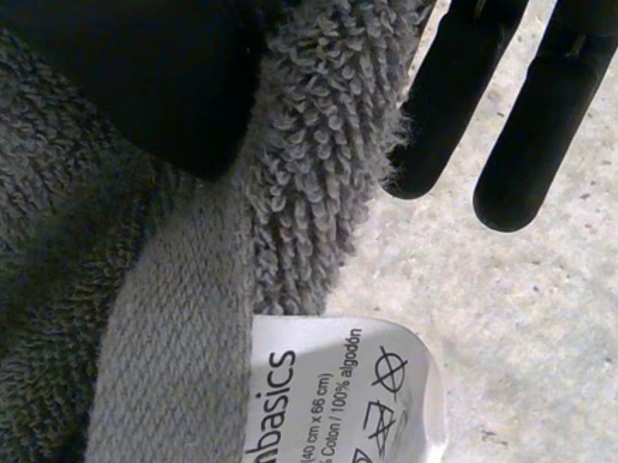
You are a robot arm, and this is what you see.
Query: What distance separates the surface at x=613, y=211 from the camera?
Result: 54.8 centimetres
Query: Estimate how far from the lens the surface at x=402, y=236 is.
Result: 61.4 centimetres
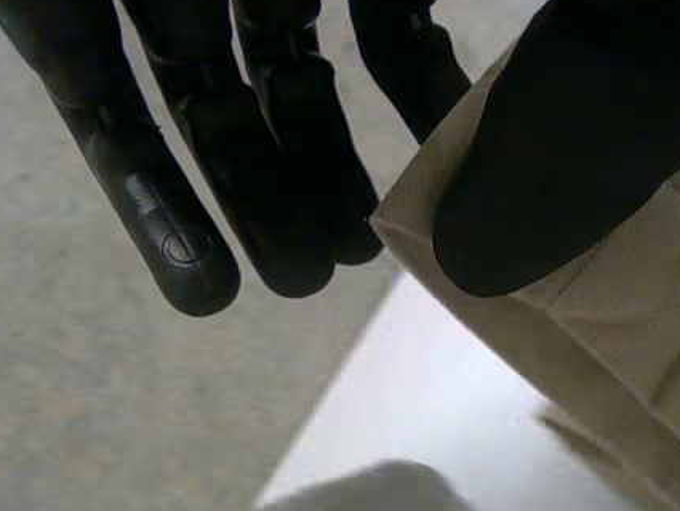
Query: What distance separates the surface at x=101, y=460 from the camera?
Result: 53.7 centimetres
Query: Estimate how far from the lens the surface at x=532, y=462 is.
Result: 29.5 centimetres
